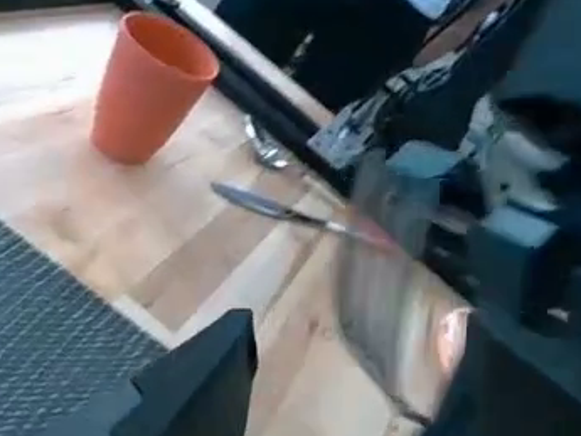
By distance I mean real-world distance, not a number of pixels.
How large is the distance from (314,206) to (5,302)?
345 millimetres

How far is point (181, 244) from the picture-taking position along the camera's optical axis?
0.44 m

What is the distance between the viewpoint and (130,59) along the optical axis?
0.41 meters

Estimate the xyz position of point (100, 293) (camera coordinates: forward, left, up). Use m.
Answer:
(0.360, 0.125, -0.050)

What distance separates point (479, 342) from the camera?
0.10 m

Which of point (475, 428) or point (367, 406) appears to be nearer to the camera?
point (475, 428)

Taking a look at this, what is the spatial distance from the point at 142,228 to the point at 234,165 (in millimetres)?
164

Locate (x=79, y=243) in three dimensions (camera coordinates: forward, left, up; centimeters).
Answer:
(38.1, 14.5, -1.8)

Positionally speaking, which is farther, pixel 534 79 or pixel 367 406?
pixel 367 406

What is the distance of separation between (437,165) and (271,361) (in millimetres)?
237

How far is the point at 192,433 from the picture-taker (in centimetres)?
7.0

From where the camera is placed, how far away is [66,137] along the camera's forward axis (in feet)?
1.48

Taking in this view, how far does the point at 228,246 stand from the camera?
1.541 feet

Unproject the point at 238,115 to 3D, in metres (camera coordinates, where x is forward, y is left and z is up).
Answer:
(0.651, 0.061, 0.120)

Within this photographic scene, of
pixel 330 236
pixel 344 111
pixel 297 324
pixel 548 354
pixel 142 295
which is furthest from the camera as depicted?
pixel 344 111

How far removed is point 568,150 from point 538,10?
371 mm

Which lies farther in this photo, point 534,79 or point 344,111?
point 344,111

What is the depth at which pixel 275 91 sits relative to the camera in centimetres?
71.3

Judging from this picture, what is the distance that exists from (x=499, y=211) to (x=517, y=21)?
15.14 inches

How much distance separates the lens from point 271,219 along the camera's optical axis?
53.6 cm

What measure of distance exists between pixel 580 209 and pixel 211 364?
13.7cm

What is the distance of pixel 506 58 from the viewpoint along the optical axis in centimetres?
51.4

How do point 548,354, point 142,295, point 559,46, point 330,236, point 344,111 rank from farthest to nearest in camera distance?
point 344,111 > point 330,236 > point 142,295 > point 559,46 > point 548,354
